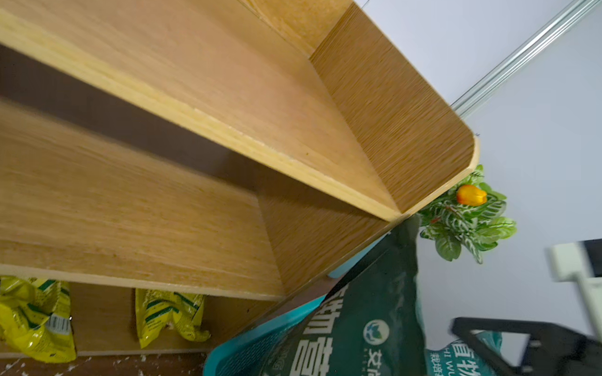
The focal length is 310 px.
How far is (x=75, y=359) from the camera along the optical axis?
0.295 metres

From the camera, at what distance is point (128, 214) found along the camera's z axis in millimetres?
260

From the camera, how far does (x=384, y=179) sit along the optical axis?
12.24 inches

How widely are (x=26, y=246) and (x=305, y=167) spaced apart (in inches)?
7.62

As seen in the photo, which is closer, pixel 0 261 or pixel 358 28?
pixel 0 261

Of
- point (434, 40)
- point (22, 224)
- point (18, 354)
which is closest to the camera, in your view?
point (22, 224)

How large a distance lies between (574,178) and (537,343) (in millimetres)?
612

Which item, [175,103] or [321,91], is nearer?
[175,103]

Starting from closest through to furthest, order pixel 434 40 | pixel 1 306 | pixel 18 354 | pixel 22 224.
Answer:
pixel 22 224 < pixel 1 306 < pixel 18 354 < pixel 434 40

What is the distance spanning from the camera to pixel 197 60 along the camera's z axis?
17.8 centimetres

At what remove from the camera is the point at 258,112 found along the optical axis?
19.6 centimetres

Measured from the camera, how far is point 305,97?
0.301 metres

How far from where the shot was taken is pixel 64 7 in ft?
0.393

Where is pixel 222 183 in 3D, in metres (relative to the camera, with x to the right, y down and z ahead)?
(-0.101, -0.005, 0.391)

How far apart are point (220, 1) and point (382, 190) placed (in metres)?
0.217

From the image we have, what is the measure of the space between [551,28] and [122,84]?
986 mm

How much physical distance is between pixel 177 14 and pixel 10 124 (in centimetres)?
16.9

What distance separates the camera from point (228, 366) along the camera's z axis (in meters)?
0.337

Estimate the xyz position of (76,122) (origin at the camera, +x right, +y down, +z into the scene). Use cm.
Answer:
(-21.5, -5.9, 27.9)

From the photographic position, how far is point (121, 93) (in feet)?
0.410

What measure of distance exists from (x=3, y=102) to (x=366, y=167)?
318mm

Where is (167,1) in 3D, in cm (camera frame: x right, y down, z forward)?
(-8.6, -11.1, 20.1)

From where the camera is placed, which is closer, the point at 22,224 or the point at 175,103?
the point at 175,103
